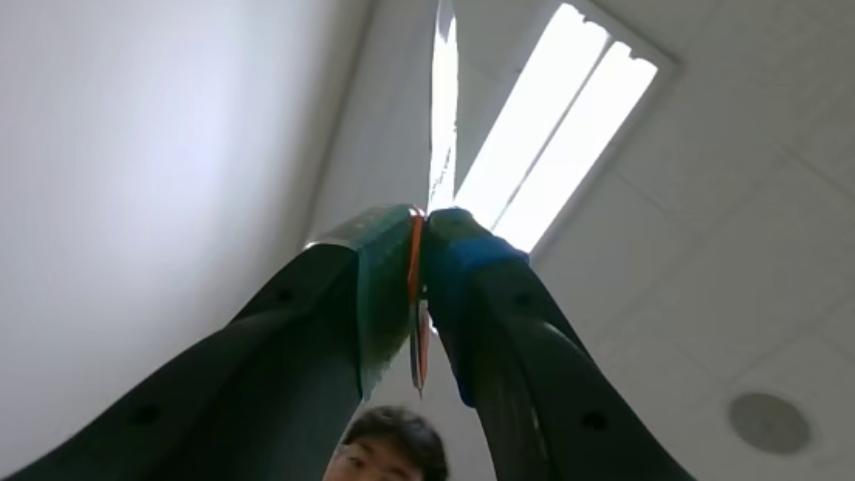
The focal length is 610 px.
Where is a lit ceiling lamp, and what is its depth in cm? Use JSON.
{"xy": [563, 130], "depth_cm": 149.6}
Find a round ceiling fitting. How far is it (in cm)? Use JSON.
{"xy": [769, 423], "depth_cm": 155.3}
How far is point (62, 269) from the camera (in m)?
1.310
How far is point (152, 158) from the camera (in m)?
1.304
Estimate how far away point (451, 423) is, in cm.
233.2
